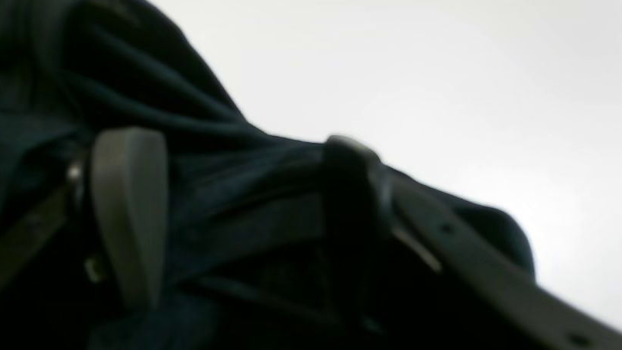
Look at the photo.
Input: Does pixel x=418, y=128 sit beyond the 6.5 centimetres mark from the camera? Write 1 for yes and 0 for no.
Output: 1
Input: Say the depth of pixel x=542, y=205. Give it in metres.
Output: 0.136
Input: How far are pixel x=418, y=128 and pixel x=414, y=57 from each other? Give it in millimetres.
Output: 25
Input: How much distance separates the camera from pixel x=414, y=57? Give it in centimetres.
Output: 14.5
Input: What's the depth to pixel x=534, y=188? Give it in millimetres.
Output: 138
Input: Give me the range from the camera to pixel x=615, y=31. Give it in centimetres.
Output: 16.2
